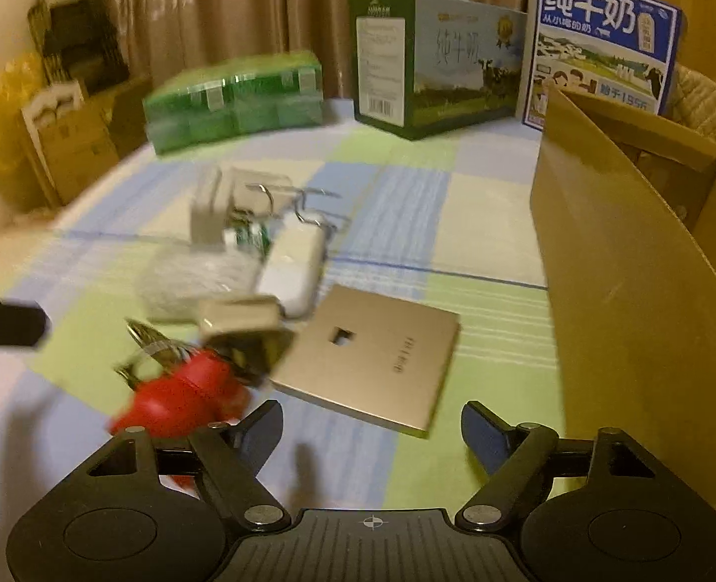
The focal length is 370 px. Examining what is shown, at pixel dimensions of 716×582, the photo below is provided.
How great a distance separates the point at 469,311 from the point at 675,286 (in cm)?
15.6

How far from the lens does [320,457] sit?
171 millimetres

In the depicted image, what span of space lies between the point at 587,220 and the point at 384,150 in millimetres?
311

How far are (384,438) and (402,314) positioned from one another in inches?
3.17

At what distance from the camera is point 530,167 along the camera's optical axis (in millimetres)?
412

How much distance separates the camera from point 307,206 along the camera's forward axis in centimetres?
34.9

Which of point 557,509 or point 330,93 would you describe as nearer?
point 557,509

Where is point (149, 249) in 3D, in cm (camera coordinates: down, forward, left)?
(-4.3, 31.6, 19.9)

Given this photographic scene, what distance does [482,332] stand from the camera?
22.7cm

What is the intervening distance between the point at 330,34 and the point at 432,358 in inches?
56.03

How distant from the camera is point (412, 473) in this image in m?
0.163

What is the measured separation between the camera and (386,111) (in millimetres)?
468

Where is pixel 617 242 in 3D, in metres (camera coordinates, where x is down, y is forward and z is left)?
(-0.024, 0.138, -0.116)

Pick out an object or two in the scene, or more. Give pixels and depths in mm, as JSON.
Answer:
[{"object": "red toy", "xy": [182, 397], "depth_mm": 158}, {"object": "gold square panel", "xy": [373, 355], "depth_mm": 208}, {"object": "open cardboard box", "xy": [638, 272], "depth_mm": 117}]

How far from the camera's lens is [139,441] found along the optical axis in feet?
0.241

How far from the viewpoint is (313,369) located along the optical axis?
204 mm

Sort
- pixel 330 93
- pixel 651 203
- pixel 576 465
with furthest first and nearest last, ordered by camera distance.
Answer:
pixel 330 93, pixel 651 203, pixel 576 465

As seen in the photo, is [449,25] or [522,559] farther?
[449,25]
